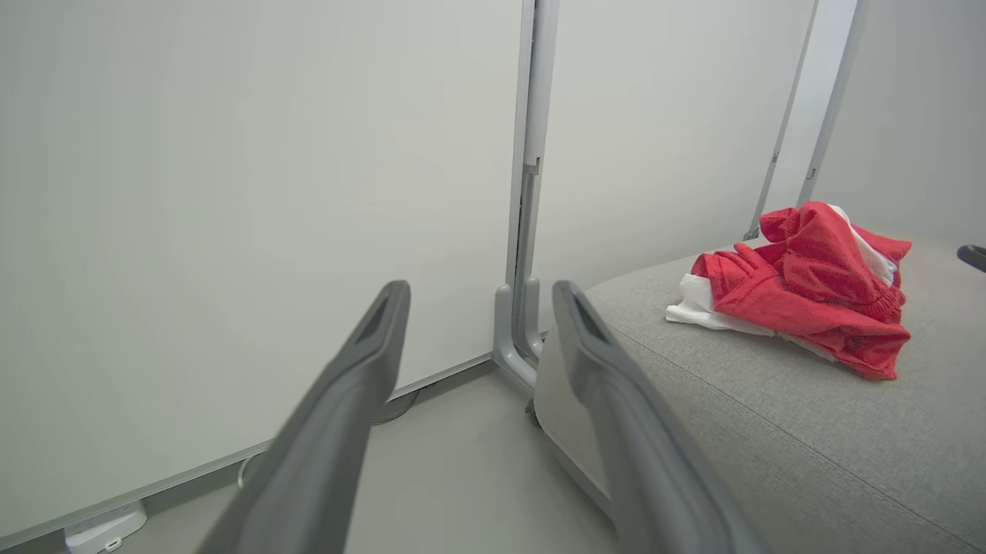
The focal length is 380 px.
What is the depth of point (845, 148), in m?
1.01
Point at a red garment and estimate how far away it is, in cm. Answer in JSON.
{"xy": [796, 285], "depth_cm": 36.9}
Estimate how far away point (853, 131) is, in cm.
98.4
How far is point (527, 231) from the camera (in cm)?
78.0
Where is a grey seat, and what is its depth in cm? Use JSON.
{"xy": [847, 455], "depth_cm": 29.3}
